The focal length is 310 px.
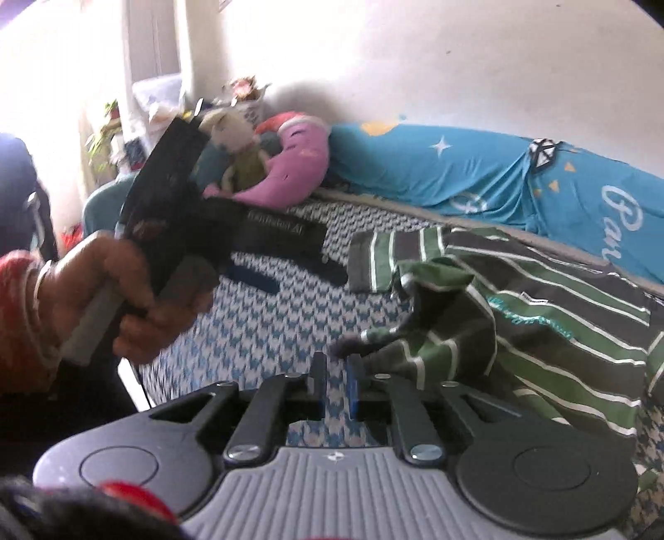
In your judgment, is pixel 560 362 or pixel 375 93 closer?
pixel 560 362

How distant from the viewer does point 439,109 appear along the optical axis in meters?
0.577

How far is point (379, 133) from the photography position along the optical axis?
0.634 meters

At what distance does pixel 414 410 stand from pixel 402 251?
1.294 ft

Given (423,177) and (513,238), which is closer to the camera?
(513,238)

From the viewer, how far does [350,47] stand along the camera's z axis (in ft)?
2.114

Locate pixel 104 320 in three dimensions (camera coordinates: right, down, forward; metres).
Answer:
(-0.150, 0.023, 0.159)

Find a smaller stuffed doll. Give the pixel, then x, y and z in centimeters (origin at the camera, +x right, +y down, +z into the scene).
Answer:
(237,154), at (-24.8, -33.1, 70.5)

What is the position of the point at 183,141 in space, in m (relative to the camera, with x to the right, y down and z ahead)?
(-0.101, -0.096, 0.173)

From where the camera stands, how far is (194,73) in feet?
3.935

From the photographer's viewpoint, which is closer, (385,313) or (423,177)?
(385,313)

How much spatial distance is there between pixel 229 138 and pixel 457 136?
515mm

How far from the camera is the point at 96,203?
0.499 meters

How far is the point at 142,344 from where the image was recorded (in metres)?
0.174

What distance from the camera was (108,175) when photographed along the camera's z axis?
5.829ft

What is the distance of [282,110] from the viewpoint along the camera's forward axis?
919 mm

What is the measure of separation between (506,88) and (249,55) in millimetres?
949

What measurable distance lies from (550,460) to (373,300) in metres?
0.328
